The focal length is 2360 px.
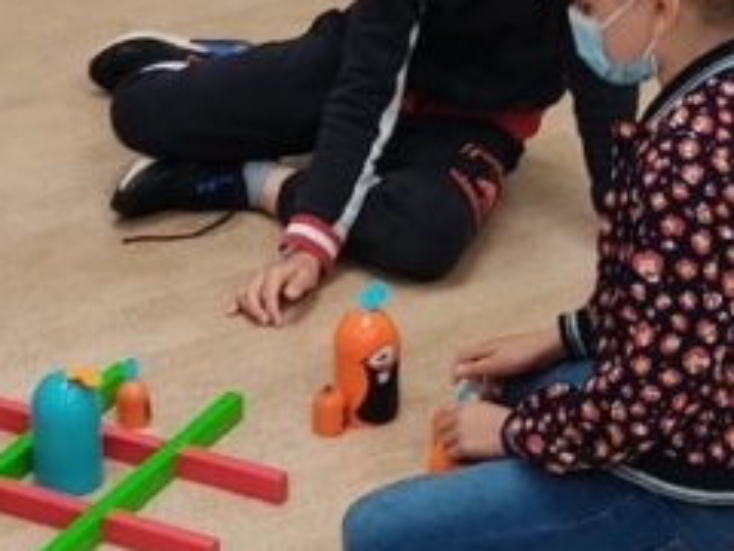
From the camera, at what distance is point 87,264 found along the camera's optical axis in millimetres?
2929

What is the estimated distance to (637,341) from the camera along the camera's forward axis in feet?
6.66

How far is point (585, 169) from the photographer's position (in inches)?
125

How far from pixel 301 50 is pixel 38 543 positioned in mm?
913

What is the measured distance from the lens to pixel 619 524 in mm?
2146

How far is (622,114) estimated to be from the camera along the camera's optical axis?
9.28ft

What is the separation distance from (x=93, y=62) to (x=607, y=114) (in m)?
0.94

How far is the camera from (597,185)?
2793 mm

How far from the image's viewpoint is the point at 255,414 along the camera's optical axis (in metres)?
2.58

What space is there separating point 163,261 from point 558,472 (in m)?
0.92

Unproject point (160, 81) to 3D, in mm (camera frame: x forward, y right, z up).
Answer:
(3142, -276, 260)

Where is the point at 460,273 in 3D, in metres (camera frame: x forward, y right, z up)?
(2.91, 0.11, 0.00)

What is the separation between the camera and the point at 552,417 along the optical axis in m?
2.11

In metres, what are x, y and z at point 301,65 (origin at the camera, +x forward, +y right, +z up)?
(3.02, -0.08, 0.27)

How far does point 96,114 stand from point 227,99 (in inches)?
14.8

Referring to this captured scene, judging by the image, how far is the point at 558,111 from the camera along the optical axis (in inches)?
133

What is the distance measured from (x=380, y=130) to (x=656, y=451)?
0.83 meters
